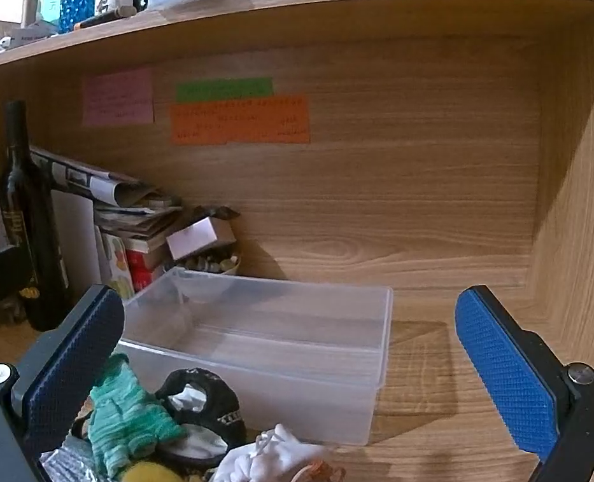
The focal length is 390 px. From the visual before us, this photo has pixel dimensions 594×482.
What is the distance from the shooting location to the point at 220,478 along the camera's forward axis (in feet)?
0.686

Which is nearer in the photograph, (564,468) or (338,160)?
(564,468)

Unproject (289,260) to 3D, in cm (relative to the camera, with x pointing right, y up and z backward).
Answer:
(-1.0, -2.8, -56.8)

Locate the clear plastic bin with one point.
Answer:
(275, 333)

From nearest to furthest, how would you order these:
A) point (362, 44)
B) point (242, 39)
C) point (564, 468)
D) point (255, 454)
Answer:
point (564, 468)
point (255, 454)
point (242, 39)
point (362, 44)

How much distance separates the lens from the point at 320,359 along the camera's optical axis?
40.6 cm

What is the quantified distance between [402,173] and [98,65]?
1.499 feet

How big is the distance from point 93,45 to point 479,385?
0.518 m

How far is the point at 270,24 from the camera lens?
32.5 centimetres

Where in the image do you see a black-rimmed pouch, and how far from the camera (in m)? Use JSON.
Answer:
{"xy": [205, 397], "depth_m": 0.259}

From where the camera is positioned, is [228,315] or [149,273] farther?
[149,273]

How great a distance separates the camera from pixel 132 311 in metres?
0.371

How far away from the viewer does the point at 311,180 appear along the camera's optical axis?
52.5 centimetres

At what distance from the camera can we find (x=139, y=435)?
0.238 meters

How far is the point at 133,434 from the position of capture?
0.238 meters

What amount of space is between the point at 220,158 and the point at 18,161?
11.03 inches

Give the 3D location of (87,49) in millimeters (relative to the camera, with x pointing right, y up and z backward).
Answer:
(-228, 199, -343)

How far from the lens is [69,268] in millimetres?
504

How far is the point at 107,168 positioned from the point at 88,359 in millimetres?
582
